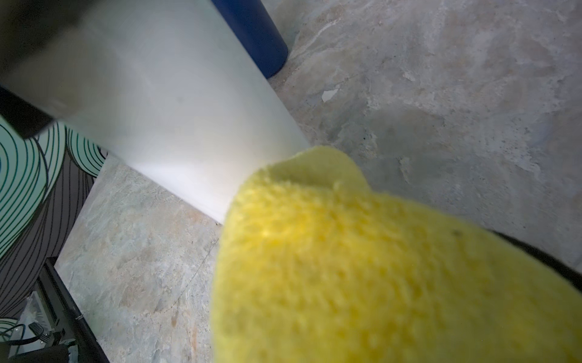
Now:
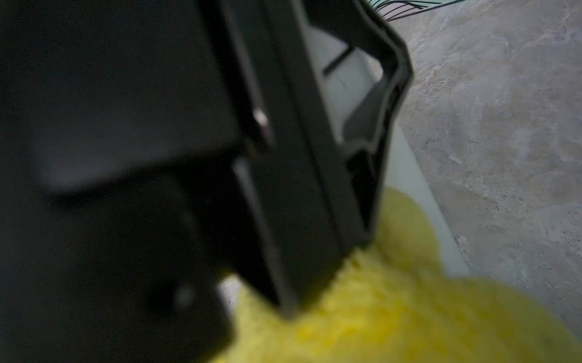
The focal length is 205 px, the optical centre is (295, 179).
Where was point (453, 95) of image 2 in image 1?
[417, 2]
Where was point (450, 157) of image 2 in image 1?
[404, 75]
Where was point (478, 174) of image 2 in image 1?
[430, 90]
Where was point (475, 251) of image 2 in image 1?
[415, 170]
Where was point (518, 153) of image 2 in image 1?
[474, 62]
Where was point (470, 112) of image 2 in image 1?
[432, 20]
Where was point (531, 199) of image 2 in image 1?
[478, 111]
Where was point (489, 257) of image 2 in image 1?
[427, 174]
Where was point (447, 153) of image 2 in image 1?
[402, 71]
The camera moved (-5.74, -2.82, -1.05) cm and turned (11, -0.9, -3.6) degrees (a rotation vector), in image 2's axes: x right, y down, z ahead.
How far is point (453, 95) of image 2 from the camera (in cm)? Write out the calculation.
Match in image 1: (417, 2)
Lens distortion: small, but non-square pixels can throw off triangulation
Depth ≈ 27.4 cm
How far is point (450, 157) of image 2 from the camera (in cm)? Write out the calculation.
Match in image 1: (404, 75)
Lens distortion: small, but non-square pixels can throw off triangulation
Depth ≈ 23.8 cm
